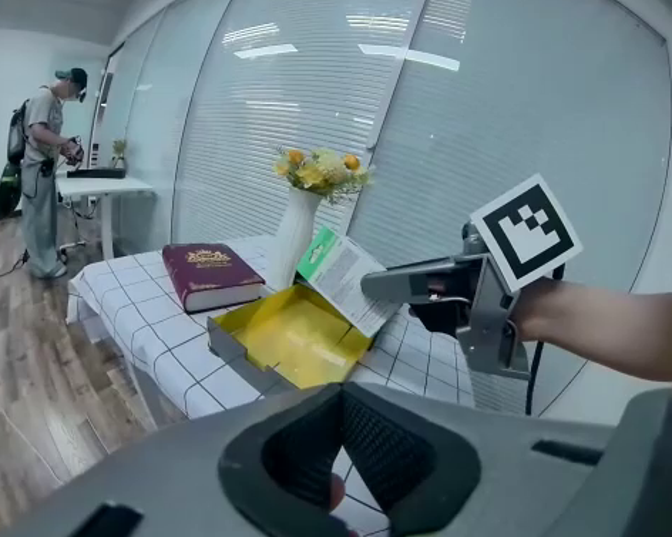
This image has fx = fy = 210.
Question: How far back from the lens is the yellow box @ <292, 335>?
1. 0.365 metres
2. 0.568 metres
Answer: 1

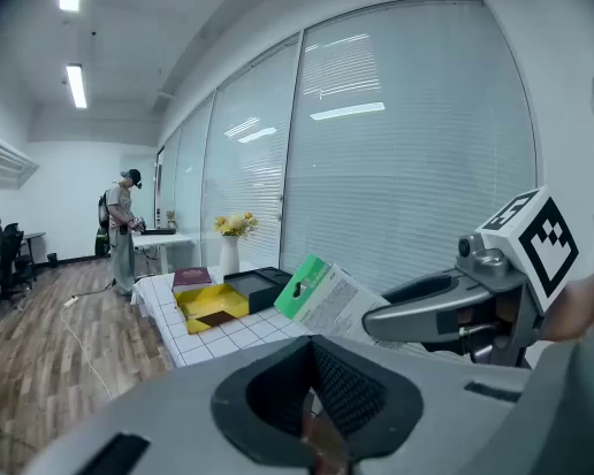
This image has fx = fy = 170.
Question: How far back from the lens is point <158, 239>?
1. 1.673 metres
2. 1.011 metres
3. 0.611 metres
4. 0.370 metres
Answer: 1

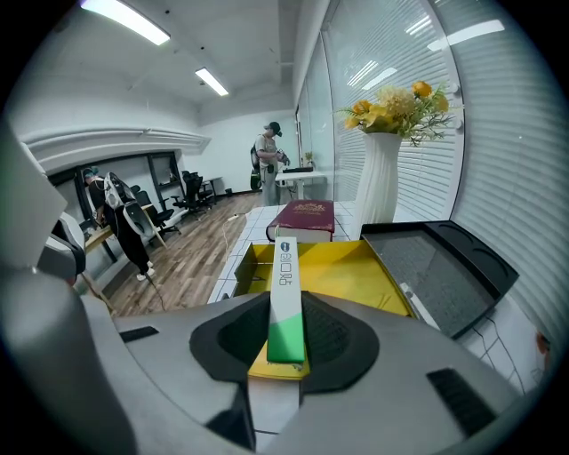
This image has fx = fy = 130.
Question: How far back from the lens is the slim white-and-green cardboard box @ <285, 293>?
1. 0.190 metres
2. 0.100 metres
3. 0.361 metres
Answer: 2

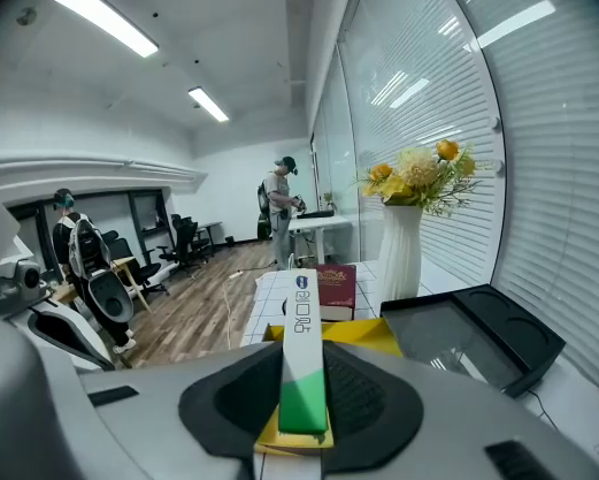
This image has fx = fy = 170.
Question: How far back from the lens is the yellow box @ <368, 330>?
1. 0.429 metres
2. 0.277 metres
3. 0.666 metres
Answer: 2

